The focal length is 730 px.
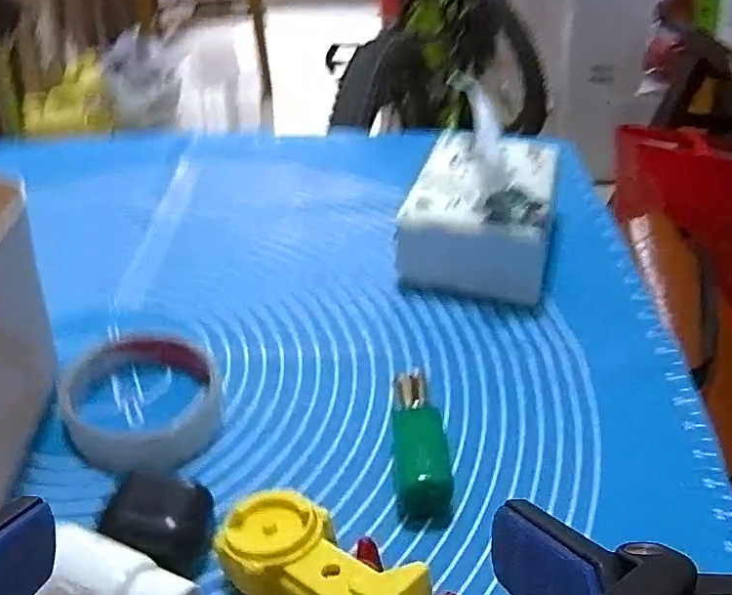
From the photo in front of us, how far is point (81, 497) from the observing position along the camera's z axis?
0.309m

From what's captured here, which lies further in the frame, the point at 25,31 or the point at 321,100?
the point at 321,100

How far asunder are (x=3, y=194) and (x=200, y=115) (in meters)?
1.691

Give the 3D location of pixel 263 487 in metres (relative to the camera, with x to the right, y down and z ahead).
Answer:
(-0.045, 0.085, 0.318)

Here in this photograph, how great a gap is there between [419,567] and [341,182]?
0.374 m

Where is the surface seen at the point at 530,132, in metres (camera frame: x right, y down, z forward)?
(0.353, -0.351, 1.507)

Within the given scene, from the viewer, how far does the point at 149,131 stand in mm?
1791

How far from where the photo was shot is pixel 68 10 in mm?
1662

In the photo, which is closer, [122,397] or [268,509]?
[268,509]

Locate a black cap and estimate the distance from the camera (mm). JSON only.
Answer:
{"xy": [156, 517], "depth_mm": 276}

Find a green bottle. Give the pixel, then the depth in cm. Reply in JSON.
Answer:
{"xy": [421, 450], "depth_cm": 30.9}

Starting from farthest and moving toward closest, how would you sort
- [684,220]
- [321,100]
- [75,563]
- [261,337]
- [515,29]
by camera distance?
[321,100] > [515,29] > [684,220] > [261,337] > [75,563]

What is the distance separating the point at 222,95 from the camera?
205.7 centimetres

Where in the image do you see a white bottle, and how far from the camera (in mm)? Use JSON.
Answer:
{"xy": [124, 591], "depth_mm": 234}

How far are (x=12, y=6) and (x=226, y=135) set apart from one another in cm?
104.3

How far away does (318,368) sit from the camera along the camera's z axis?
387 mm

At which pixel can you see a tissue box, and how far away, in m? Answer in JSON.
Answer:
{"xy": [481, 220], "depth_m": 0.414}

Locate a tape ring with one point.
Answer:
(141, 401)

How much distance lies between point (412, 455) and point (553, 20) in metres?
1.395

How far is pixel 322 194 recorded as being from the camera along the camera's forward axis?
0.549 metres

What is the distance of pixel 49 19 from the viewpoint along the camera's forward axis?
1.541 meters

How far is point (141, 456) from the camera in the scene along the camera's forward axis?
321 millimetres
